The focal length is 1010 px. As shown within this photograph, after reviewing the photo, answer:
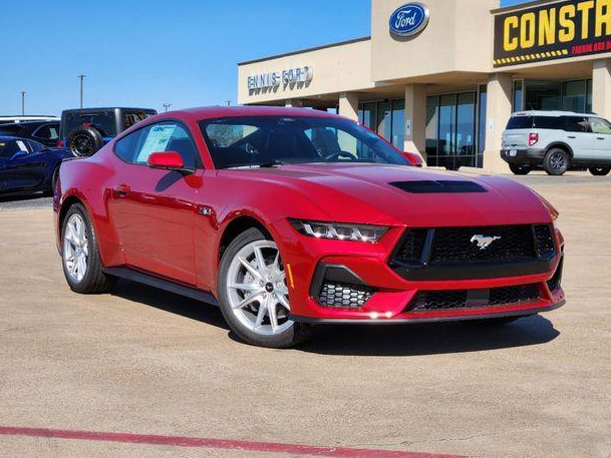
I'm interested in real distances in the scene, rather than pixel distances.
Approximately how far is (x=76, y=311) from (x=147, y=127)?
1.47 metres

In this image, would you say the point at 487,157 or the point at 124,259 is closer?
the point at 124,259

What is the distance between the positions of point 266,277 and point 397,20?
35341 mm

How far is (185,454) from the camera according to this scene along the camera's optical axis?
3.82 m

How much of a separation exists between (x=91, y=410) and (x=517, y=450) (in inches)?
73.3

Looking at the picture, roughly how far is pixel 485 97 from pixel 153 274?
34937 mm

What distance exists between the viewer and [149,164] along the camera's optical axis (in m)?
6.65

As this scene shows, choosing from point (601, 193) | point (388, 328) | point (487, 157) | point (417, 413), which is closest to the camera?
point (417, 413)

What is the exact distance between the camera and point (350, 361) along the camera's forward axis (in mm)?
5564

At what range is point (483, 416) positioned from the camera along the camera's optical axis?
172 inches

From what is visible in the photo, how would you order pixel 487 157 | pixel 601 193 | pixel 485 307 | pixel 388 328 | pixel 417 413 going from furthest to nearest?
pixel 487 157, pixel 601 193, pixel 388 328, pixel 485 307, pixel 417 413

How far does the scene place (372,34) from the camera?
138 feet

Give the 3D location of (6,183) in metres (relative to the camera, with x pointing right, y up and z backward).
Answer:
(-6.27, 0.95, -21.13)

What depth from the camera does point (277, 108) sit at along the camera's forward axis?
24.1 ft

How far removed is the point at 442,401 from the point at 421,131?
3916cm

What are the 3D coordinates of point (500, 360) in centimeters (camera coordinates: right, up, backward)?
(108, -73, -559)

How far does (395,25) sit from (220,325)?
34759 millimetres

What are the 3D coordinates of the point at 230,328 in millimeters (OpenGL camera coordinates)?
(-478, -631, -6404)

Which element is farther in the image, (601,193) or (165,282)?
(601,193)

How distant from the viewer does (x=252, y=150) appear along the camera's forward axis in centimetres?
674

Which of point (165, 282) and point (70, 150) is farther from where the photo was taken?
point (70, 150)

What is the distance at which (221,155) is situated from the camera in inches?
262

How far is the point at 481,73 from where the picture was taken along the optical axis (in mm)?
37871
